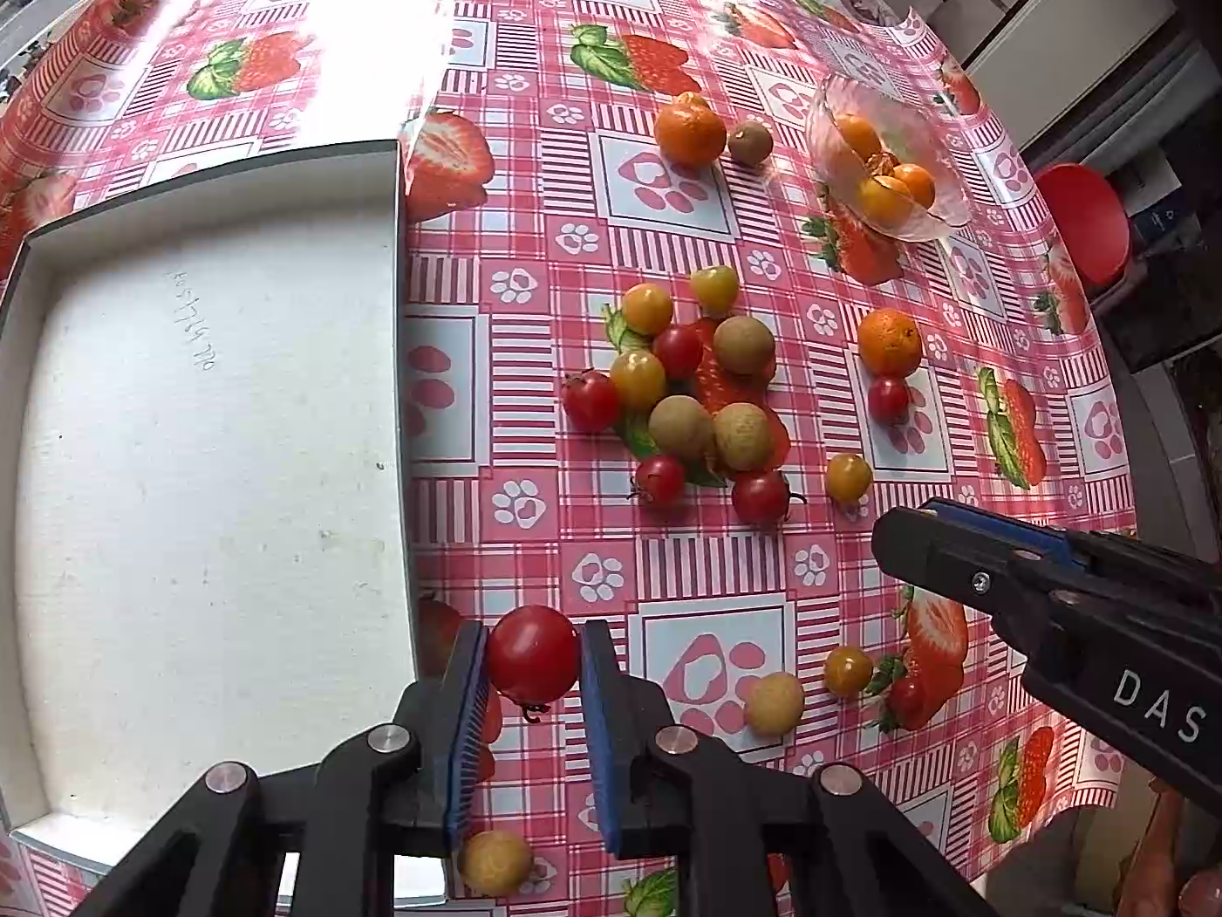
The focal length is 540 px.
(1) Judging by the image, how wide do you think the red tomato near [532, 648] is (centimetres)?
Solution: Looks like 2 centimetres.
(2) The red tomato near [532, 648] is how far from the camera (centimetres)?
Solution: The depth is 11 centimetres.
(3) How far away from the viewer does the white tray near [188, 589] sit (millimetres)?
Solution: Estimated at 166 millimetres.
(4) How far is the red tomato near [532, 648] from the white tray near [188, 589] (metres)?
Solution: 0.14 metres or so.
